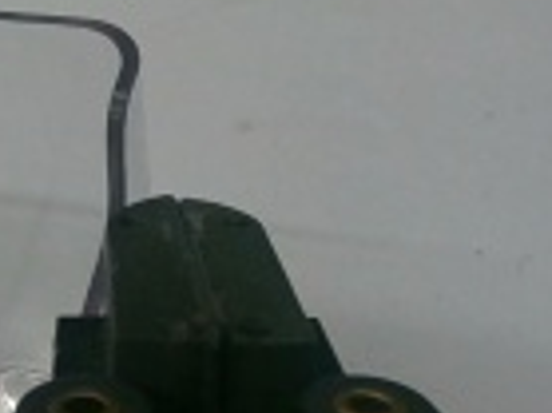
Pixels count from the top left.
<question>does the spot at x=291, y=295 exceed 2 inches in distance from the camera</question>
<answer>Yes.</answer>
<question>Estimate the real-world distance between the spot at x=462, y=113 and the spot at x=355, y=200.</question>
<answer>3.9 centimeters.</answer>
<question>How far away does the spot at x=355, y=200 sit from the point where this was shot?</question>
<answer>21.0 centimeters.</answer>
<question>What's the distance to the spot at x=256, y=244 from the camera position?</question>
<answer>9.9 centimeters.</answer>
